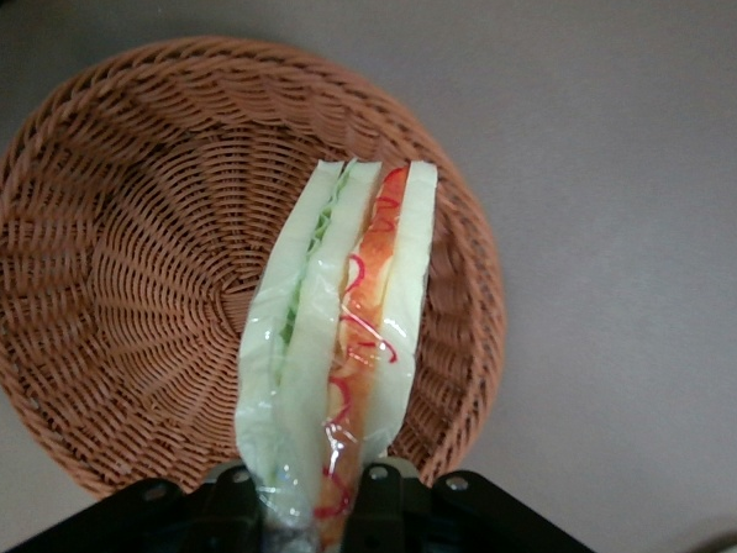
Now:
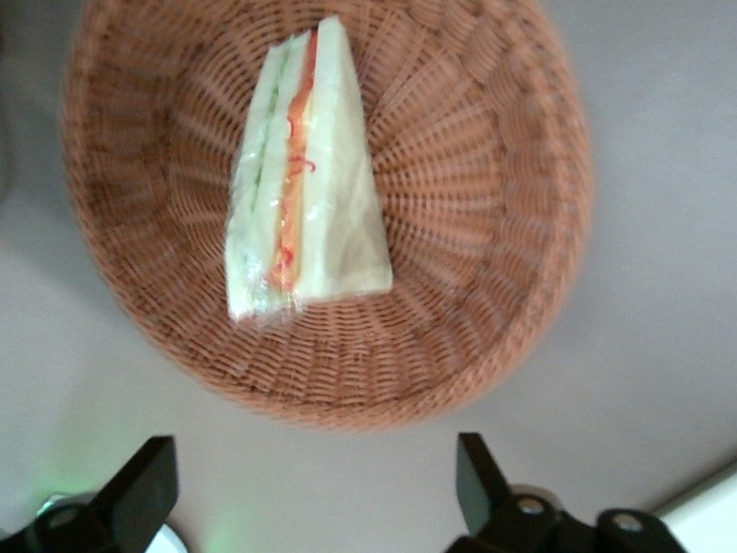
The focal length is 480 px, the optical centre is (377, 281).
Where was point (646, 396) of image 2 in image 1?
hidden
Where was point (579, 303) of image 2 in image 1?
[474, 452]
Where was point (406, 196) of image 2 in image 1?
hidden
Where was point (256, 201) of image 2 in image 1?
moved
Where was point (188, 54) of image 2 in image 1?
[146, 150]
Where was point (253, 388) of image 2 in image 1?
hidden
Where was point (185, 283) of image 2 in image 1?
[82, 367]
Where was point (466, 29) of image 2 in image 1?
hidden
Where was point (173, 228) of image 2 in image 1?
[83, 308]
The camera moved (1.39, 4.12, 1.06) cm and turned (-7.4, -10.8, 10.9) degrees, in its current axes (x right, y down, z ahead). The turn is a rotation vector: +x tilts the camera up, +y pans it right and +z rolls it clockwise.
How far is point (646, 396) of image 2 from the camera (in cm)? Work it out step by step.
In image 1: hidden, so can't triangulate
Depth by eye ≈ 32.4 cm
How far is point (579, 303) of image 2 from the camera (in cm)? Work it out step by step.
In image 1: (474, 452)
Lens distortion: small
Without the rotation = (474, 452) rotated by (7.4, 10.8, -10.9) degrees = (594, 363)
Shift in y = 363 - 303 = 60 px
Pixels from centre = 363 - 281 = 82 px
Depth = (focal length * move down - pixels from centre * move ahead) / shift = (480 * 4.12 - 82 * 1.06) / 60 = (1977.6 - 86.92) / 60 = 1890.68 / 60 = 31.5 cm
